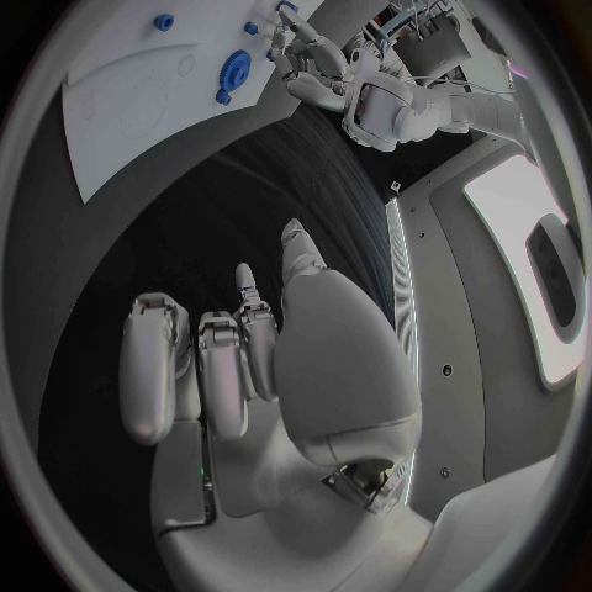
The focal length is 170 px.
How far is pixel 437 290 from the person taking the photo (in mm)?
1296

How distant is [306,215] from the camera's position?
0.806 metres

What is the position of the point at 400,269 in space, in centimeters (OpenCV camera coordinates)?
(133.2, -25.7, 176.8)

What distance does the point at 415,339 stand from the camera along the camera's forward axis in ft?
4.158

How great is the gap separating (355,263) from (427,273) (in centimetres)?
115.8

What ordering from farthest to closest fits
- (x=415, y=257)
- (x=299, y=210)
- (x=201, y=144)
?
(x=415, y=257) → (x=299, y=210) → (x=201, y=144)

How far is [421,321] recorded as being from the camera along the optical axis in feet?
4.322

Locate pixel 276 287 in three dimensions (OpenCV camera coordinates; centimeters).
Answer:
(-5.0, -2.2, 57.6)

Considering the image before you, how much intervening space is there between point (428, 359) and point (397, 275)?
0.904 meters

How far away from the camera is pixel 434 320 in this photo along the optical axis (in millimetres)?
1204

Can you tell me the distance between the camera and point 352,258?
103.7 centimetres

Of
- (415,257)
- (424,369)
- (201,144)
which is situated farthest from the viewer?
(415,257)

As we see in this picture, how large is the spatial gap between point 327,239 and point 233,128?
66.4cm

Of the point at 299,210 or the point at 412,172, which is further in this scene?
the point at 412,172

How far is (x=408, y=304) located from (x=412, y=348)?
1.382 ft

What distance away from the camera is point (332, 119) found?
185.5 cm

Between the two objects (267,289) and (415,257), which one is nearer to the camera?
(267,289)

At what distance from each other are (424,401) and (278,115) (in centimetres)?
171.9

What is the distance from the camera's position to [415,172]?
2.195 meters

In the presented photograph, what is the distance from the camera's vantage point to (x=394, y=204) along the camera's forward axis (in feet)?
8.405

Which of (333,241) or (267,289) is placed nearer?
(267,289)

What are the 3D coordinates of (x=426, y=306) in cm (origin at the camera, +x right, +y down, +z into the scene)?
(134.8, 8.7, 133.7)

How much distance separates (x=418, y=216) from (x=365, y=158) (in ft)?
3.809
